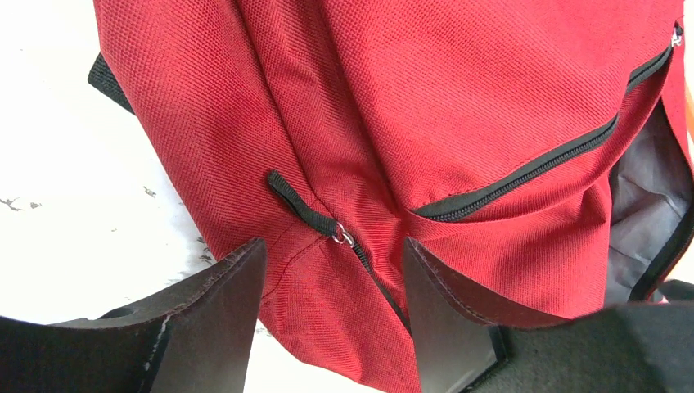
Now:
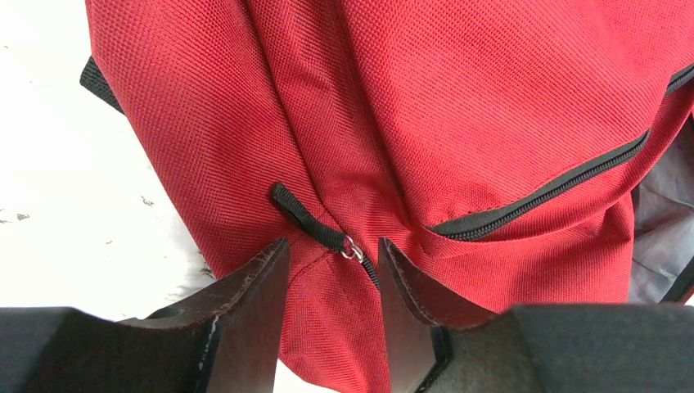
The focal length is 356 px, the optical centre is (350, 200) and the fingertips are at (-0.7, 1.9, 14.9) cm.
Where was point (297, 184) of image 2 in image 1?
[289, 172]
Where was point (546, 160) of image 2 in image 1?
[519, 145]
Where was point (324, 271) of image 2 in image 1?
[317, 256]
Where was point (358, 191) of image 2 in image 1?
[345, 178]
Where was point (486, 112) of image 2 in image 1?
[460, 100]
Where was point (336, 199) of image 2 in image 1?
[326, 186]
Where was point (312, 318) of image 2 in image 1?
[307, 301]
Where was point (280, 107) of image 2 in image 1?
[270, 100]
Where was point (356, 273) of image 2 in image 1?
[347, 257]
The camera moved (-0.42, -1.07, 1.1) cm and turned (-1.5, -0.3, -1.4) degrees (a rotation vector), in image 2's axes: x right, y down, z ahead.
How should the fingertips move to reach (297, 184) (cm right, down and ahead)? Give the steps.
Same point in image 1: (289, 172)
Lens distortion: small
Corrected for the turn = (289, 172) rotated by (1.5, 0.3, 1.4) degrees = (292, 161)
Disparity in y = 161 - 184 = -23 px
Pixels from centre = 161 - 200 = -39 px
Depth = (focal length × move down - pixels from centre × move ahead) / disparity = (356 × (-1.07) - (-39) × 1.1) / (-23) = (-380.92 - (-42.9)) / (-23) = -338.02 / (-23) = 14.7 cm
Right of the camera = (x - centre x) × depth / focal length = (297 - 350) × 14.7 / 356 = -2.2 cm
Down from the camera = (y - centre y) × depth / focal length = (184 - 200) × 14.7 / 356 = -0.7 cm
Offset = (right, down, depth) - fingertips = (-2.2, -0.7, 14.7) - (-0.7, 1.9, 14.9) = (-1.5, -2.6, -0.2) cm
Between the fingers? no
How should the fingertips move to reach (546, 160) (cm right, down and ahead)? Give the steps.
Same point in image 1: (519, 145)
Lens distortion: small
Corrected for the turn = (519, 145) rotated by (1.5, 0.3, 1.4) degrees = (523, 139)
Disparity in x = 523 - 546 = -23 px
Pixels from centre = 523 - 350 = 173 px
Depth = (focal length × move right - pixels from centre × move ahead) / disparity = (356 × (-0.42) - 173 × 1.1) / (-23) = (-149.52 - 190.3) / (-23) = -339.82 / (-23) = 14.8 cm
Right of the camera = (x - centre x) × depth / focal length = (546 - 350) × 14.8 / 356 = 8.1 cm
Down from the camera = (y - centre y) × depth / focal length = (160 - 200) × 14.8 / 356 = -1.7 cm
Offset = (right, down, depth) - fingertips = (8.1, -1.7, 14.8) - (-0.7, 1.9, 14.9) = (8.8, -3.6, -0.1) cm
Between the fingers? no
